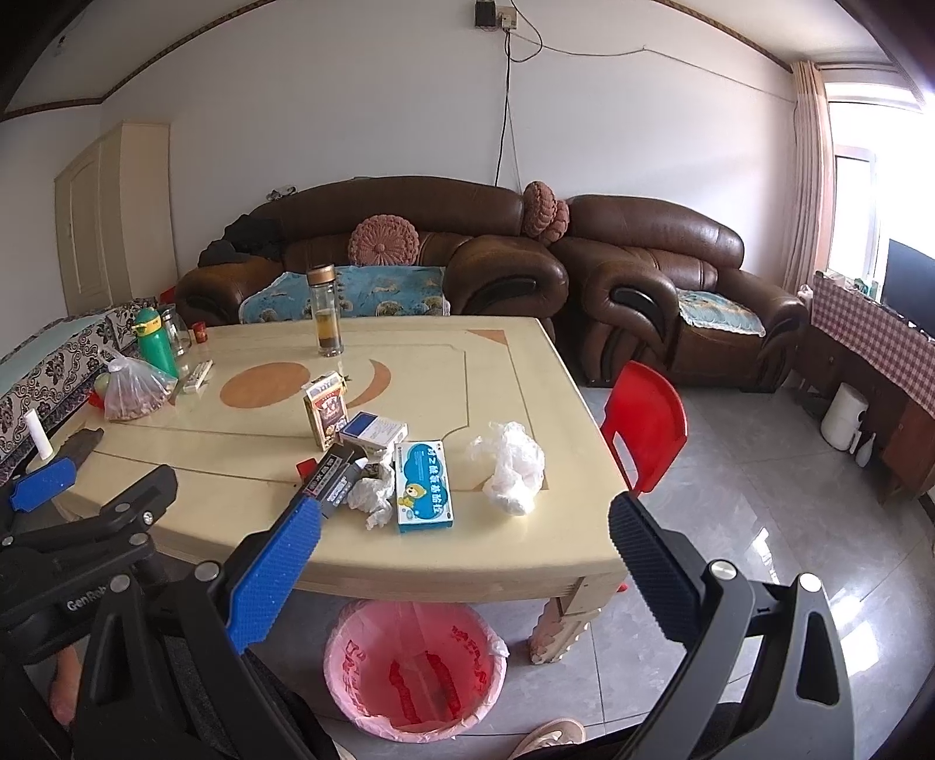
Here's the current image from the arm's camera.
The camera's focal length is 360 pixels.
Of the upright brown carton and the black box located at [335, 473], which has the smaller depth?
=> The black box
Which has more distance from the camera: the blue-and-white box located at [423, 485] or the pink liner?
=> The pink liner
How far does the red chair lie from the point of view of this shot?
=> 26 inches
